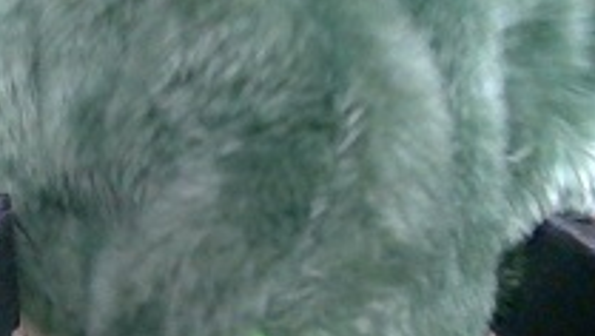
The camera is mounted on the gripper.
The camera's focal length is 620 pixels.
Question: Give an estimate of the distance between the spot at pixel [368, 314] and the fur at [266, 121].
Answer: It comes to 1.2 inches.

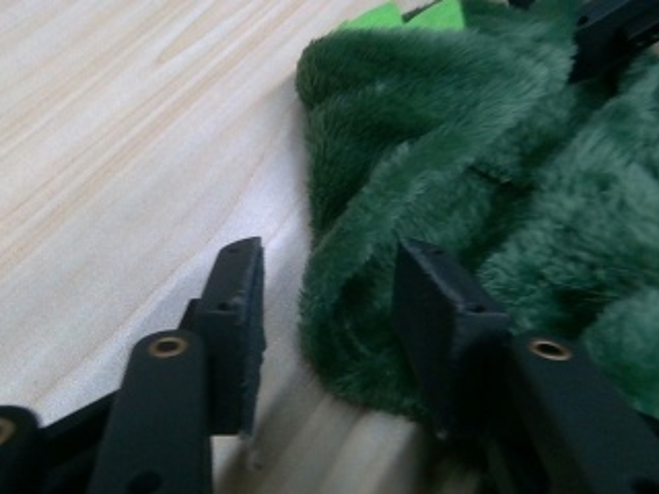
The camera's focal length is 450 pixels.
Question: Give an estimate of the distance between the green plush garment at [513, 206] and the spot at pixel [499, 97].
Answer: It comes to 1.1 inches.

